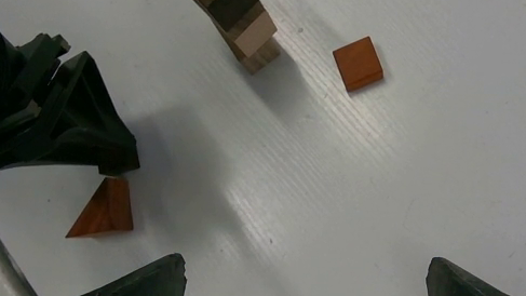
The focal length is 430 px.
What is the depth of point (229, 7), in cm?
25.0
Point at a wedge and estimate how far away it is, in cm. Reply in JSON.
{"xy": [102, 212], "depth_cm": 32.9}
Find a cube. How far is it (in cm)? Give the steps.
Pixel: (356, 64)
Edge pixels: (350, 44), (367, 86)
Apparent span = sqrt((367 - 350)**2 + (86 - 44)**2) = 45 px
True span ~ 3.3 cm
Distance from the camera = focal length * true span / apparent span = 430 * 3.3 / 45 = 31.5 cm
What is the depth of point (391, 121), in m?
0.320
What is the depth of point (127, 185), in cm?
35.6
